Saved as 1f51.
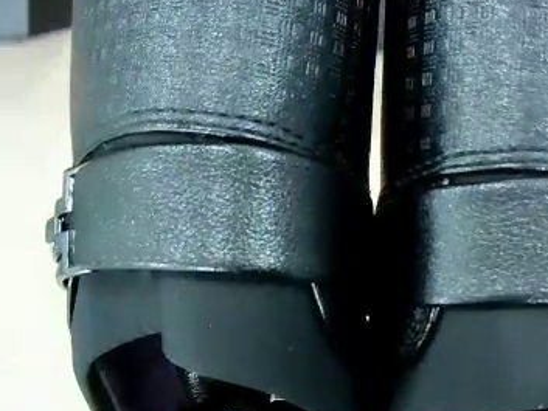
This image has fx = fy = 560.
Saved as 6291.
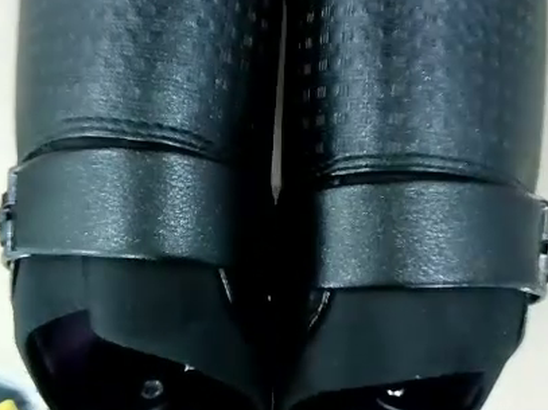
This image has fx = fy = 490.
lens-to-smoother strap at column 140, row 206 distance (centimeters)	9.5
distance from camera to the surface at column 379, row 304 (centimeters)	9.6
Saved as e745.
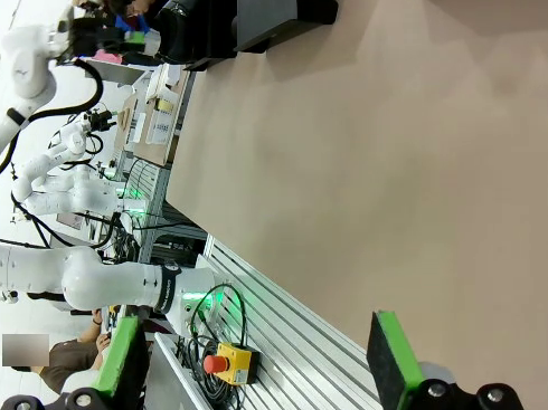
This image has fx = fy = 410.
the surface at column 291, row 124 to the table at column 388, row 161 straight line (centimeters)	22.2
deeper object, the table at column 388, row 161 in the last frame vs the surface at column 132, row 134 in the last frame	surface at column 132, row 134 in the last frame
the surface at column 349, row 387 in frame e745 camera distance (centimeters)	55.9
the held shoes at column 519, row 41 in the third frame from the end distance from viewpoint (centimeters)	9.2
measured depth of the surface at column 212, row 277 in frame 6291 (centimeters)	10.2
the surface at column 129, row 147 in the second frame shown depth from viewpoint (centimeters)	9.7
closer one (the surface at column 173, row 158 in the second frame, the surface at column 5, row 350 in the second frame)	surface at column 173, row 158 in the second frame
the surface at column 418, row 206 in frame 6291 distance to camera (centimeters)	9.3
